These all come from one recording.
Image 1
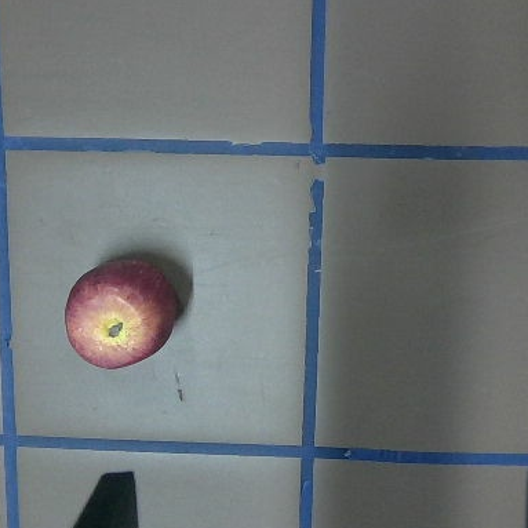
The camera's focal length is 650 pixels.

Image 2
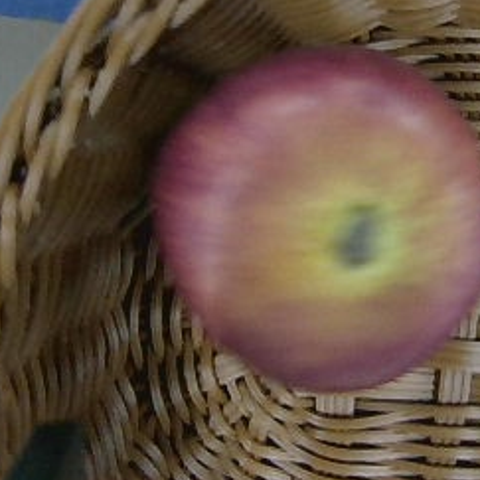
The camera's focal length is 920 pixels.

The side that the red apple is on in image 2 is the right.
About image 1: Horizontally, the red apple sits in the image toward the left.
